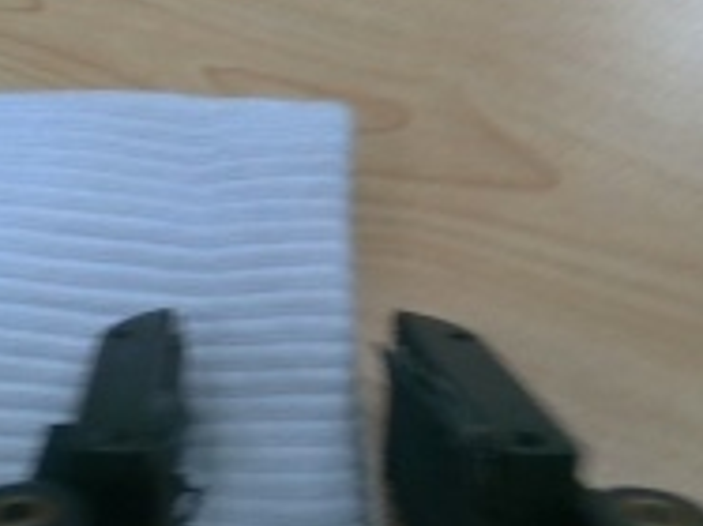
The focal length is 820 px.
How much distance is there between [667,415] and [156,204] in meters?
0.075

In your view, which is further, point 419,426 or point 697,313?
point 697,313

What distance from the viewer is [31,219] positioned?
10.5 cm

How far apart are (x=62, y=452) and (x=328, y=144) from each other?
67 millimetres

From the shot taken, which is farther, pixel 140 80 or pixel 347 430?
pixel 140 80

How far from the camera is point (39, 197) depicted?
0.351ft

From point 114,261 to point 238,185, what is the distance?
22 mm

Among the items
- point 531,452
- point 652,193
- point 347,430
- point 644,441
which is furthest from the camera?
point 652,193

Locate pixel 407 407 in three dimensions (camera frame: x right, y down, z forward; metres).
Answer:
(0.005, 0.015, 0.084)

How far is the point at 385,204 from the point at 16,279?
59 mm

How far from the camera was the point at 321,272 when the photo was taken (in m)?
0.108

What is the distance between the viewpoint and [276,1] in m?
0.155

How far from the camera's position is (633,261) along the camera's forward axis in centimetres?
13.0

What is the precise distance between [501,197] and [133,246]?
5.9 centimetres

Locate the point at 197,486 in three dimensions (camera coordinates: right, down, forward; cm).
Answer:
(-1.9, 2.7, 9.6)

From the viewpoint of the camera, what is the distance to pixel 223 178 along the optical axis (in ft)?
0.379

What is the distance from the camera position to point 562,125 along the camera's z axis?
142 mm

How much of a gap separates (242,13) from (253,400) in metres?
0.088

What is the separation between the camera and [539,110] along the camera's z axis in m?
0.143

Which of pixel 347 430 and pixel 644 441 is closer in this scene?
pixel 347 430

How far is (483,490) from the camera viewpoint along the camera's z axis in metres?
0.070

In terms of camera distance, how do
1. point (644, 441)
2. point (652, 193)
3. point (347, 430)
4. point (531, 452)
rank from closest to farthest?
point (531, 452), point (347, 430), point (644, 441), point (652, 193)

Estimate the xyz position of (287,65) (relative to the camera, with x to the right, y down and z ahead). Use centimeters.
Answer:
(-1.2, -3.4, 14.7)
